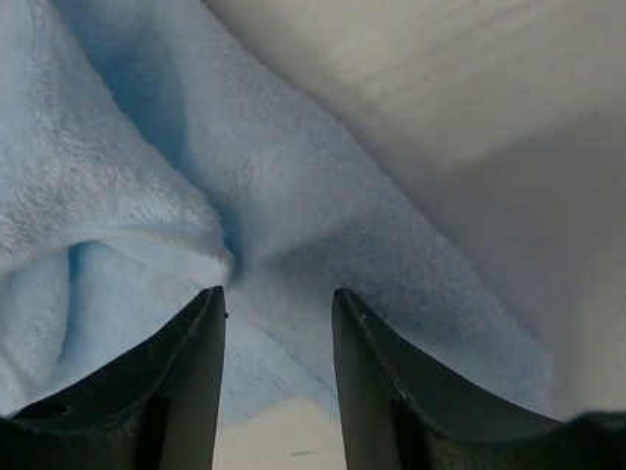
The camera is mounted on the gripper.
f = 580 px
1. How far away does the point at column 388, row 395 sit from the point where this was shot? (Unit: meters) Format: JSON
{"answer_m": 0.081}
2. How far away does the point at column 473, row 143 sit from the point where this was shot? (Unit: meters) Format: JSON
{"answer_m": 0.150}
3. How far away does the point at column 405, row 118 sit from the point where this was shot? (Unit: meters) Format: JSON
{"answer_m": 0.156}
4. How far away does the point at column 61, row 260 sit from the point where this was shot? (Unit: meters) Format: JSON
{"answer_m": 0.206}
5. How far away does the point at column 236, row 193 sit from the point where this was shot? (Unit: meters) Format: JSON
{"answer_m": 0.165}
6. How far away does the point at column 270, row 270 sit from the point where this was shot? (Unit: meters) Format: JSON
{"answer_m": 0.171}
